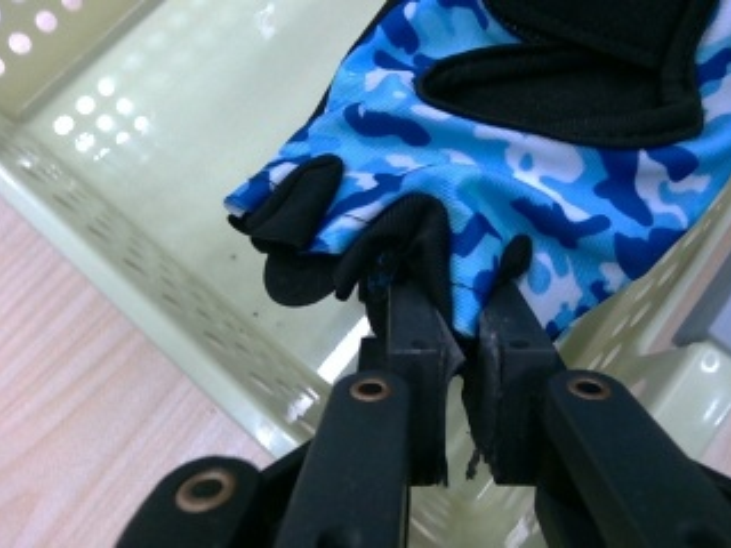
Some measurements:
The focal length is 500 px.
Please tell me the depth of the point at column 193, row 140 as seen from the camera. About 22.5 cm.
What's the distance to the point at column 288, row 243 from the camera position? The point at column 288, row 243 sits about 8.4 cm away.
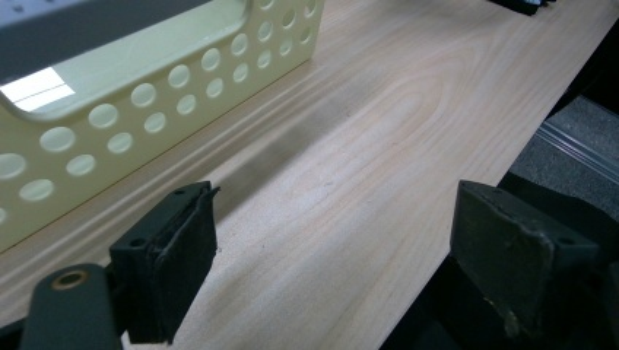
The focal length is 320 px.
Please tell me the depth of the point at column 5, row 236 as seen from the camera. About 10.9 cm.
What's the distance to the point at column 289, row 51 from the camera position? The point at column 289, row 51 sits about 16.6 cm away.
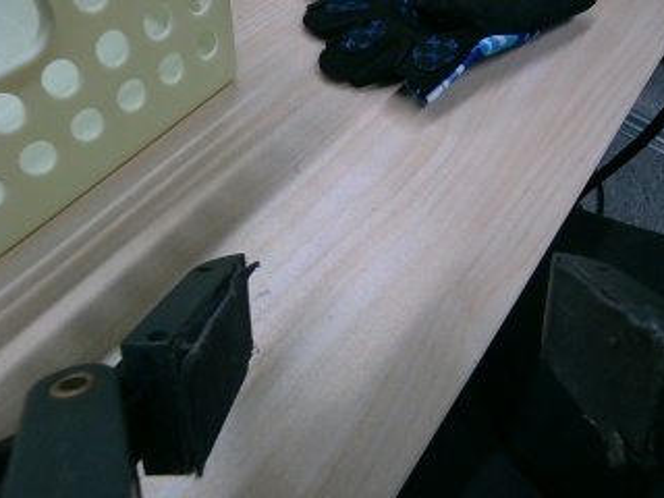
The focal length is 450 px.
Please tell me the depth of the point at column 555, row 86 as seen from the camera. About 17.8 cm.
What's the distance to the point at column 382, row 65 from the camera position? The point at column 382, row 65 sits about 16.8 cm away.
